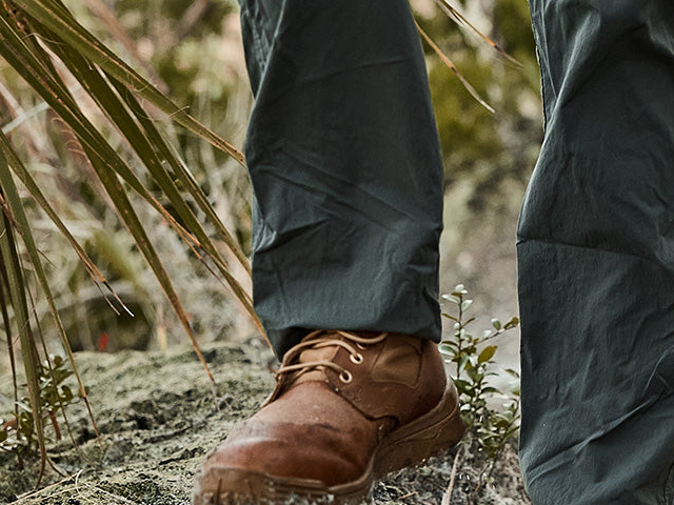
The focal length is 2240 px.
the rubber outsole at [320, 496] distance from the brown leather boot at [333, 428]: 0.05m.
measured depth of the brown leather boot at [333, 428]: 1.59m.
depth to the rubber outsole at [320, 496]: 1.57m.
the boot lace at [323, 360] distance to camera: 1.62m.
